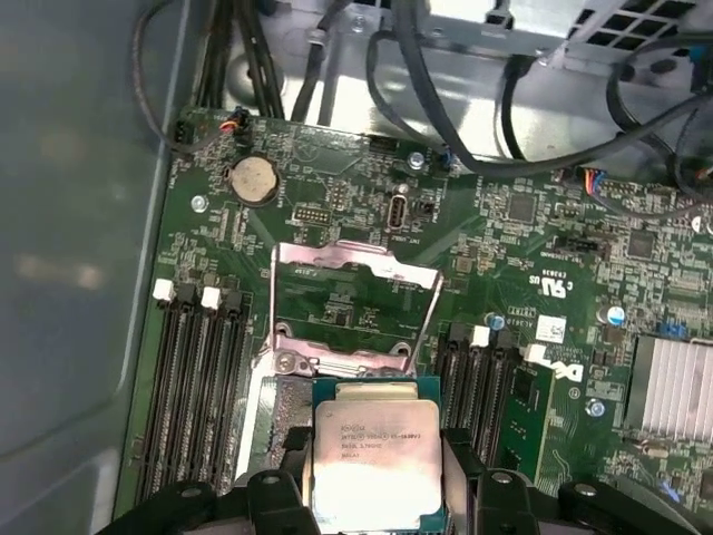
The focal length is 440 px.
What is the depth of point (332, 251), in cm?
20.0
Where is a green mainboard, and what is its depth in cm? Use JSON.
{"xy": [486, 231], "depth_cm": 20.4}
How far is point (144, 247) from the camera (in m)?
0.20
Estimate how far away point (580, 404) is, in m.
0.20
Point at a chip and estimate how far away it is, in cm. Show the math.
Location: (642, 240)
Edge pixels: (639, 258), (643, 230)
Apparent size = √((643 - 639)² + (258 - 230)²) = 28 px
Actual size ≈ 1.3 cm
Depth = focal length · actual size / apparent size = 440 · 1.3 / 28 = 20.4 cm
